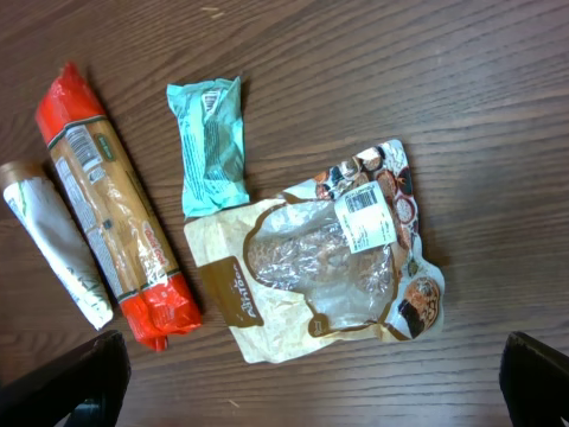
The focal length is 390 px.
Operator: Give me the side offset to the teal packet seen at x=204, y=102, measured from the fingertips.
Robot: left 9.5 cm
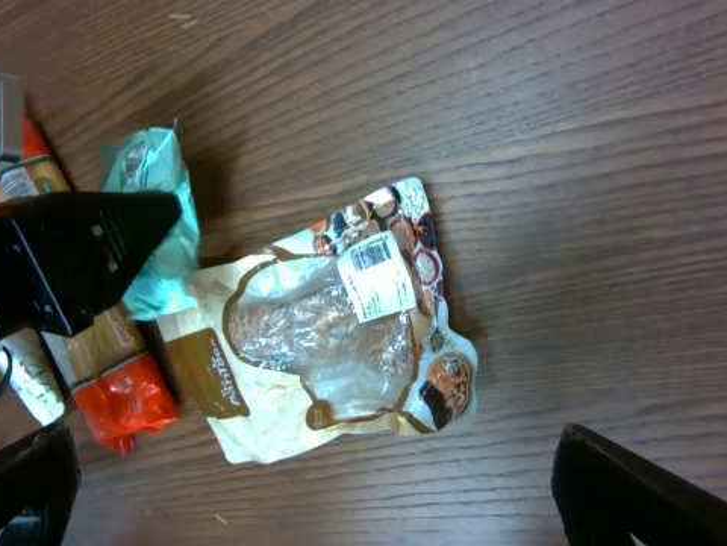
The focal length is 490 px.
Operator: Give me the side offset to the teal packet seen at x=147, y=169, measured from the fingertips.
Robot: left 11.1 cm
